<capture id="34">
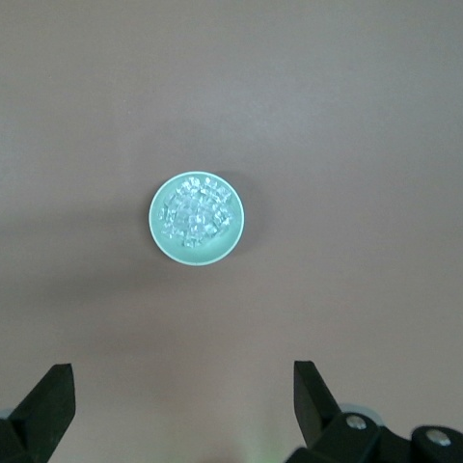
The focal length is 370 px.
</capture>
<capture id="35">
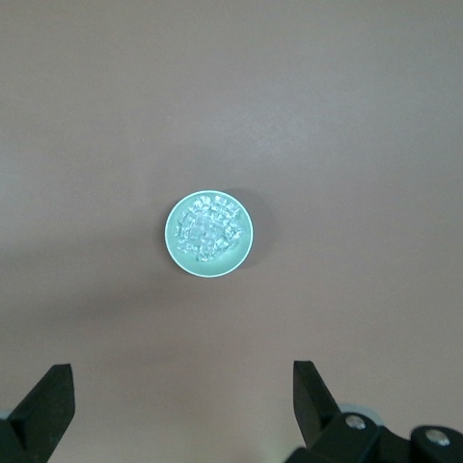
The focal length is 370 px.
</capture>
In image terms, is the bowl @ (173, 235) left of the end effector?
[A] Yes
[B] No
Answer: A
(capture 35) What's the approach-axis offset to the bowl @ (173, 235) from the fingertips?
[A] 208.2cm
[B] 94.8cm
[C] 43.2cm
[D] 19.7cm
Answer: C
